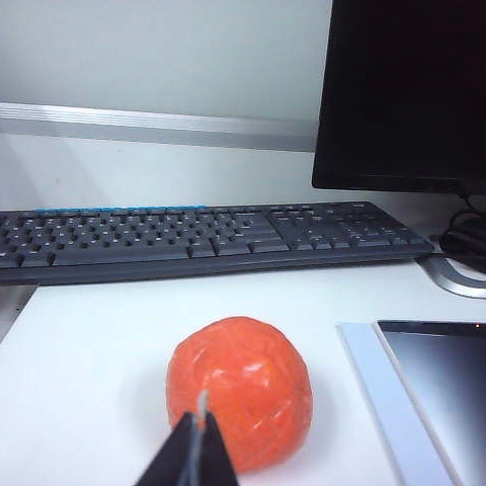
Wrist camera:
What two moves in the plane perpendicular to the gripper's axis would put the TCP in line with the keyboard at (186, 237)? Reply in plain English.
It's 51 mm left and 132 mm down.
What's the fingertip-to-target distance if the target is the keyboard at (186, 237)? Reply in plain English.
It's 360 mm.
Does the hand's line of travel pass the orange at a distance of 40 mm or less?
no
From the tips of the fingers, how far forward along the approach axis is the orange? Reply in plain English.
89 mm from the fingertips.
